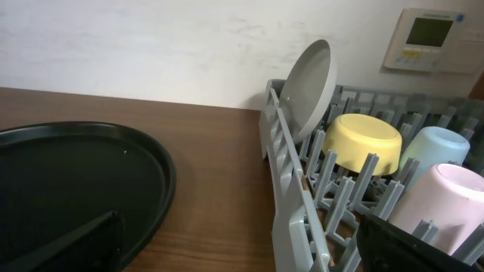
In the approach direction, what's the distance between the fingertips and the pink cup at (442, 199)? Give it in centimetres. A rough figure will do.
About 12 centimetres.
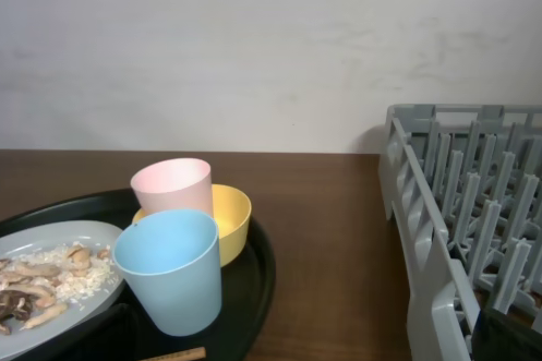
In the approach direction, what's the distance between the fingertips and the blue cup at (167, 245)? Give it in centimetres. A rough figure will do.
About 18 centimetres.
